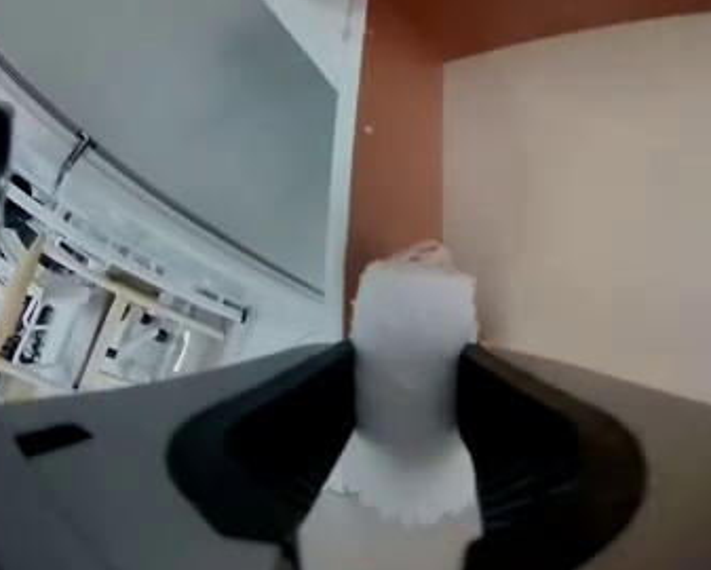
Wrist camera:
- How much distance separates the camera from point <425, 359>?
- 10.6cm
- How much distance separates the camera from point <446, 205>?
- 20.3cm
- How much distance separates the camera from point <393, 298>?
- 10.5cm
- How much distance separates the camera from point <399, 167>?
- 16.9cm
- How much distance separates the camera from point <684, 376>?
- 12.3cm
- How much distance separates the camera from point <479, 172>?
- 18.6cm
